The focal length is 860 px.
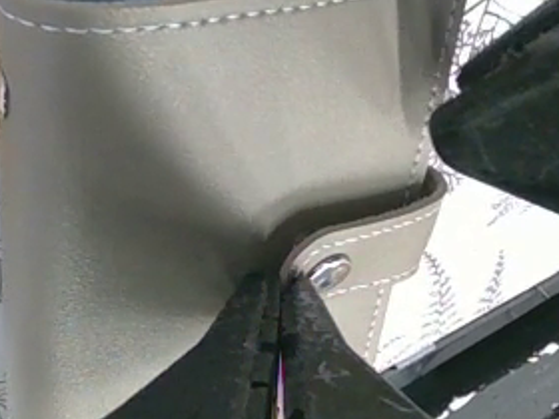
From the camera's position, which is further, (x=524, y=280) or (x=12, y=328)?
(x=524, y=280)

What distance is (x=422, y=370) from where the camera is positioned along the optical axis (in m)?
0.236

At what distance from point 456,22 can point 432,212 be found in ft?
0.122

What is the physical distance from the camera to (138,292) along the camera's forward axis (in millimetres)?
135

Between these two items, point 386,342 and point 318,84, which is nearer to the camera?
point 318,84

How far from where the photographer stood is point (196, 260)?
0.137m

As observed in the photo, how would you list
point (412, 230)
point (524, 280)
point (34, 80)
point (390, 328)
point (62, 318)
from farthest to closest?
1. point (524, 280)
2. point (390, 328)
3. point (412, 230)
4. point (62, 318)
5. point (34, 80)

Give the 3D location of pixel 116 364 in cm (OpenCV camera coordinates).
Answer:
(-2.7, 2.5, 14.2)

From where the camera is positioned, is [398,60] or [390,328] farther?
[390,328]

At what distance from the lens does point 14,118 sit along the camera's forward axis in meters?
0.117

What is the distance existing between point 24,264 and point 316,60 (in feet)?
0.175

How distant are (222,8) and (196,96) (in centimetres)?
1.3

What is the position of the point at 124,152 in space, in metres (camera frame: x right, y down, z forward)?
(-0.021, -0.008, 0.119)

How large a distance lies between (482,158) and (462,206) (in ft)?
0.238

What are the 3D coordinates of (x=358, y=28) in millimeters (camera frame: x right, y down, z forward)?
(12, -27, 128)

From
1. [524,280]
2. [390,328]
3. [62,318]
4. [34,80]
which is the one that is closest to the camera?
[34,80]

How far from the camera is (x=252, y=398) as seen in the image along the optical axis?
91mm

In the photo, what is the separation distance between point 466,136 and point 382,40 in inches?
0.80

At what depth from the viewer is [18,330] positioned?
0.457 feet

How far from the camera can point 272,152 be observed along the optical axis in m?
0.132

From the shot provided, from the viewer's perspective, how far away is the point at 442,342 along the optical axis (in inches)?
9.05

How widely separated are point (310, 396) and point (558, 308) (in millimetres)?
183

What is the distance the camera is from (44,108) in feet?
0.367
